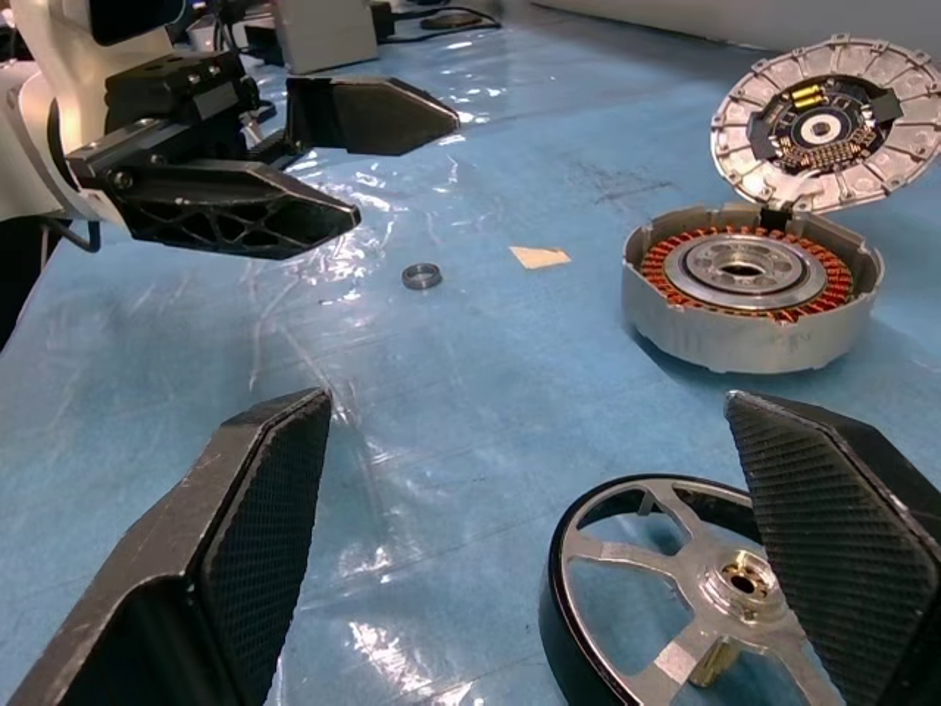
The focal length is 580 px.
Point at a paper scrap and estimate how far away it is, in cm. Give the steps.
Location: (541, 255)
Opposite edges: (516, 257), (569, 261)
Apparent size = √((569 − 516)² + (261 − 257)²) = 53 px
Real size ≈ 2.9 cm
Distance = focal length × real size ÷ apparent size = 580 × 2.9 ÷ 53 = 31.7 cm
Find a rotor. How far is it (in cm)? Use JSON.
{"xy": [691, 587], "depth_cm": 13.0}
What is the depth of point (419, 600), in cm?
16.9
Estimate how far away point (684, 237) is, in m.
0.26
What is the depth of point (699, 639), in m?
0.12
